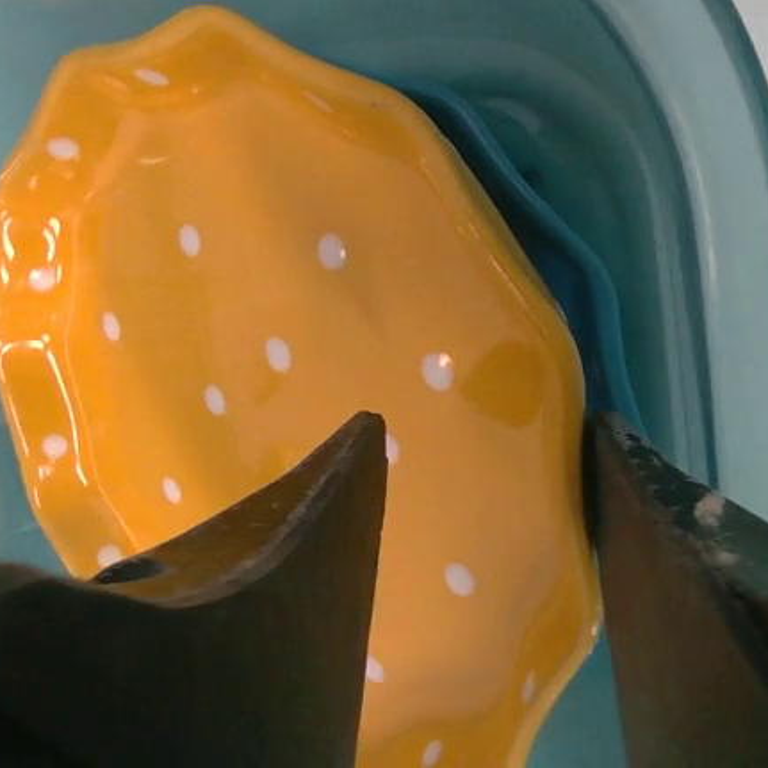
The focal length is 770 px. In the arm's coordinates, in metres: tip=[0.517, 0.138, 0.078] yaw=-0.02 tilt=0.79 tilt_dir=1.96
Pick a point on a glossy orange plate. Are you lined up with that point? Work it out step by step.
Glossy orange plate: at (264, 277)
Where the gripper would land if lowered vertically: (502, 420)
Error right in the image ≈ -0.064 m
Error up in the image ≈ 0.027 m
Image right, in the arm's axes = (cos(yaw), sin(yaw)) = (cos(-0.02), sin(-0.02)) = (1.000, -0.020)
Image up, in the arm's axes = (-sin(yaw), cos(yaw)) = (0.020, 1.000)
Move = error right × image right + error up × image up = -0.064 × (1.000, -0.020) + 0.027 × (0.020, 1.000) = (-0.063, 0.028) m
Target = tip + move = (0.517, 0.138) + (-0.063, 0.028) = (0.454, 0.166) m
Distance to move = √((-0.063)² + 0.028²) = 0.069 m
Lined up (within 0.02 m)? 0.069 ≥ 0.02, so no
